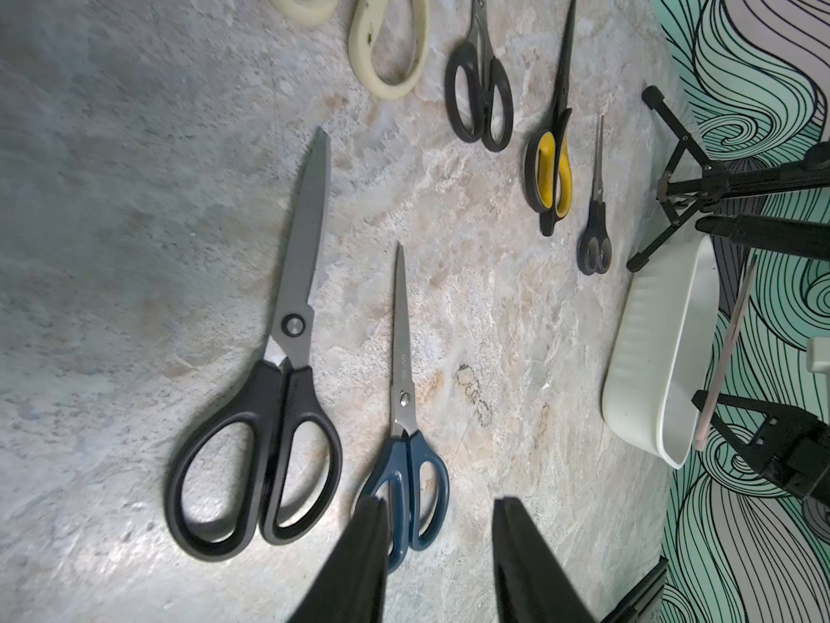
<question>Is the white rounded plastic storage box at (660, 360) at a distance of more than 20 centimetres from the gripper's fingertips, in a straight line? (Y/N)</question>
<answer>Y</answer>
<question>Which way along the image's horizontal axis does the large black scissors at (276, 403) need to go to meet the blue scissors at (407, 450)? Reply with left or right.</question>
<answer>right</answer>
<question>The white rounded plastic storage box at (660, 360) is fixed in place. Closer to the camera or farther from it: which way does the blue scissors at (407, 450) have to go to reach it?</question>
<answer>farther</answer>
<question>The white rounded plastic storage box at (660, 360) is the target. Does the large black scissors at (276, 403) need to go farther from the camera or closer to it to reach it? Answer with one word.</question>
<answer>farther</answer>
